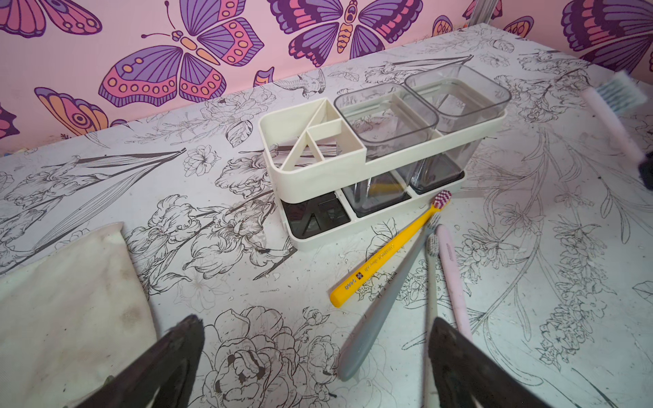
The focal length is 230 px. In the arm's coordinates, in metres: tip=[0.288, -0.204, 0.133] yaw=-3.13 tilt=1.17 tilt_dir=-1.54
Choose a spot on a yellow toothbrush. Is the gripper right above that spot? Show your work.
Yellow toothbrush: pixel (350, 285)
Spot straight below the gripper: (322, 368)
Offset right in the picture ~ 0.028 m
Offset up in the picture ~ 0.060 m
Picture right, in the arm's axes = (cos(yaw), sin(yaw)) = (cos(-3.13), sin(-3.13)) = (-1.000, -0.012)
Picture up, in the arm's axes = (-sin(yaw), cos(yaw)) = (0.012, -1.000)
Move = offset right * picture right + offset up * picture up = 0.028 * (-1.000, -0.012) + 0.060 * (0.012, -1.000) = (-0.027, -0.060) m
Target = tip + move = (0.288, -0.204) + (-0.027, -0.060) = (0.261, -0.264) m
Distance to move = sqrt((-0.027)**2 + (-0.060)**2) = 0.066 m
Lined up (within 0.02 m)? 0.066 >= 0.02, so no
